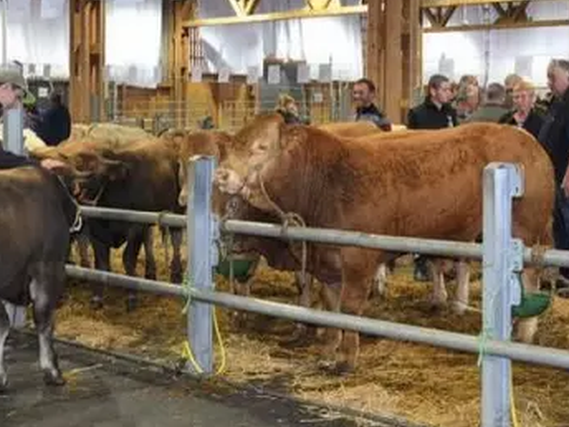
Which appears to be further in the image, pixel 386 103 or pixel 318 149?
pixel 386 103

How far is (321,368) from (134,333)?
1.81m

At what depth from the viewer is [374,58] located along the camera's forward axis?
1194 cm

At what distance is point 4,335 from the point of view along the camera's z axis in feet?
20.3

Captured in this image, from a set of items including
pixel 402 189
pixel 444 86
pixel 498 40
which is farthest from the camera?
pixel 498 40

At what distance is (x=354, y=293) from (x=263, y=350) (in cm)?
85

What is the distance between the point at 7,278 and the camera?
5.81 m

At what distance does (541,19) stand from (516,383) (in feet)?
91.1

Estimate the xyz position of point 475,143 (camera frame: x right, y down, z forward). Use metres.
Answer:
(1.32, -0.48, 7.06)

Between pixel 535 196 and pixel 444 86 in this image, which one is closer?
pixel 535 196

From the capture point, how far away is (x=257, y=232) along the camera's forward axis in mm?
6227

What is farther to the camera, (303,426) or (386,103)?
(386,103)

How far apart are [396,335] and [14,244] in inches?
85.6

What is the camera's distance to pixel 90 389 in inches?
237

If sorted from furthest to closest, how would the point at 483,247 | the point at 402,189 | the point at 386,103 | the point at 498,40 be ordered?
1. the point at 498,40
2. the point at 386,103
3. the point at 402,189
4. the point at 483,247

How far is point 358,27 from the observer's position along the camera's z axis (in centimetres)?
3306

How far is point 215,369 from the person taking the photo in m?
6.31

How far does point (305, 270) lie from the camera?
6.53m

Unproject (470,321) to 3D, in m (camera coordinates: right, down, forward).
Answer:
(1.41, 0.82, 7.77)

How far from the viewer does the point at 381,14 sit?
38.3ft

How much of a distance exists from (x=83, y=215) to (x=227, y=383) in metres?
2.63

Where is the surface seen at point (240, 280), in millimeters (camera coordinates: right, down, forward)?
(-339, 528, 8390)

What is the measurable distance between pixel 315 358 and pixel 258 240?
1.09m
